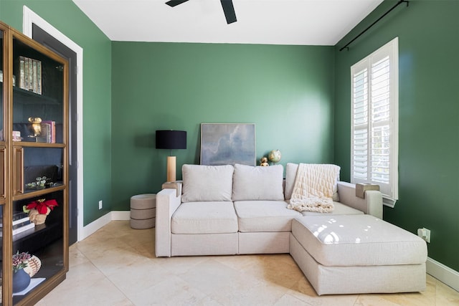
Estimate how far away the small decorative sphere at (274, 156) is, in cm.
331.4
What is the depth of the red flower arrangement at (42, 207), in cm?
167.9
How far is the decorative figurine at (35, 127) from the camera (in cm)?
163.8
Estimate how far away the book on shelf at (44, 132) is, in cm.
168.8
